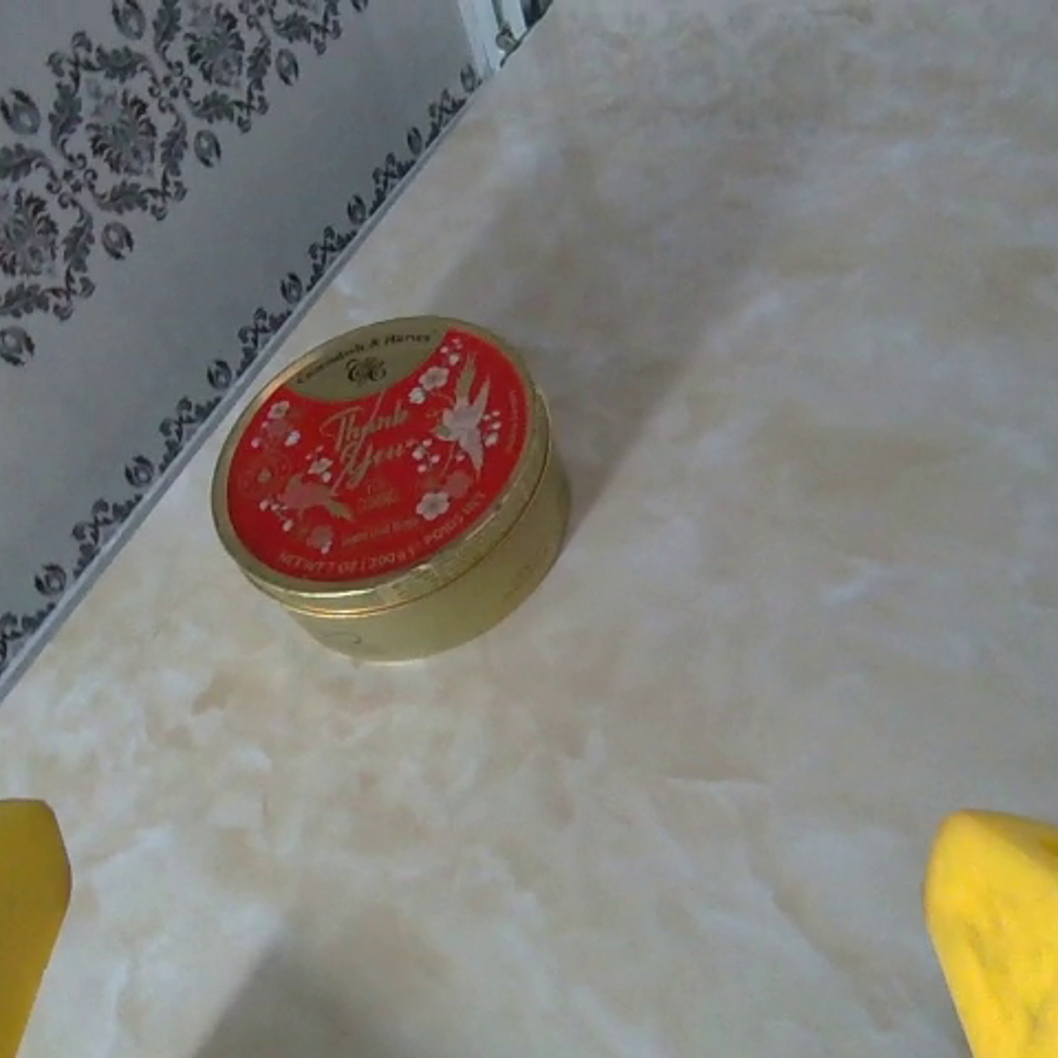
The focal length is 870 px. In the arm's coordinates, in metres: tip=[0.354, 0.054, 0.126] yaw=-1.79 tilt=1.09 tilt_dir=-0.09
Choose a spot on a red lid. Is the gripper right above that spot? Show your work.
Red lid: at (386, 474)
Spot straight below the gripper: (614, 998)
Error right in the image ≈ -0.048 m
Error up in the image ≈ 0.122 m
Image right, in the arm's axes = (cos(yaw), sin(yaw)) = (cos(-1.79), sin(-1.79)) = (-0.217, -0.976)
Image up, in the arm's axes = (-sin(yaw), cos(yaw)) = (0.976, -0.217)
Move = error right × image right + error up × image up = -0.048 × (-0.217, -0.976) + 0.122 × (0.976, -0.217) = (0.129, 0.020) m
Goal = tip + move = (0.354, 0.054) + (0.129, 0.020) = (0.483, 0.074) m
Distance to move = √(0.129² + 0.020²) = 0.131 m
Lined up (within 0.02 m)? 0.131 ≥ 0.02, so no
